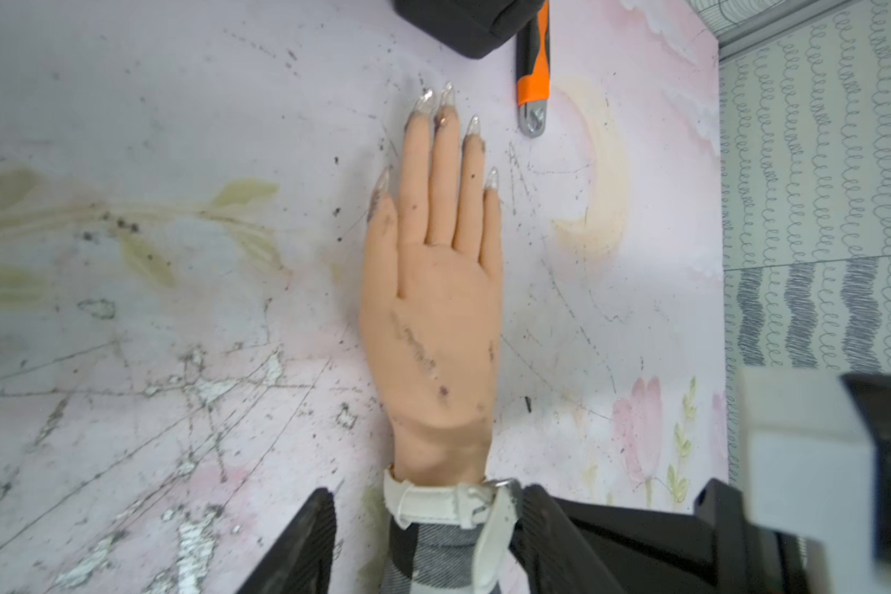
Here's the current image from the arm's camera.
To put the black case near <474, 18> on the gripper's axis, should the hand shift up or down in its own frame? up
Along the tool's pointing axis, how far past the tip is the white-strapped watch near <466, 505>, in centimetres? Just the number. 3.9
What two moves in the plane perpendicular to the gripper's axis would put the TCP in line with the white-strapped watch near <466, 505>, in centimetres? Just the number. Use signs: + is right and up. 1.6, -5.3
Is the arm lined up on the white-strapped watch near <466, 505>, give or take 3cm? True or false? False
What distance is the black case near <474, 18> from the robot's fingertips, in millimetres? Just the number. 232
